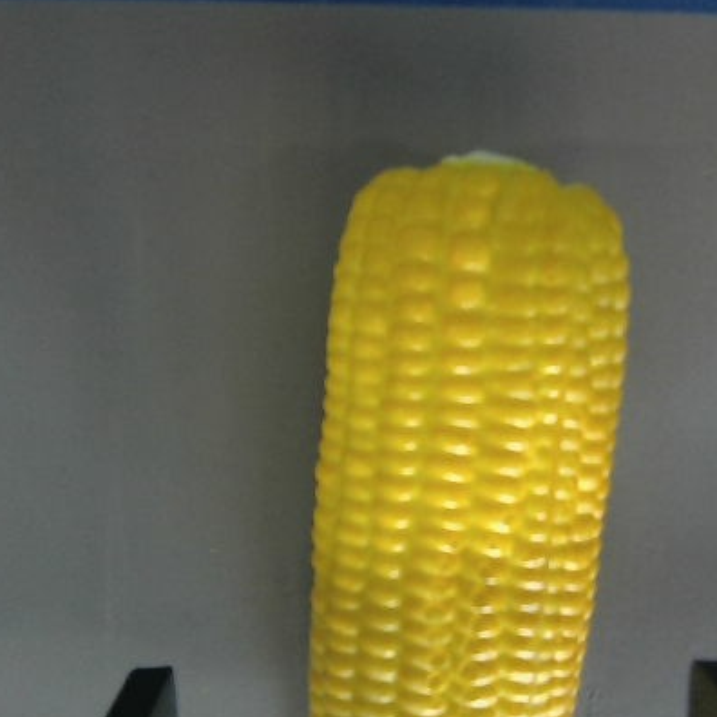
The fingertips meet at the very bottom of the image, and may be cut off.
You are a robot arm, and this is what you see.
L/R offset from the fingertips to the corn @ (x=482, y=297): Right 0.6 cm
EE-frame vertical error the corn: Up 7.4 cm
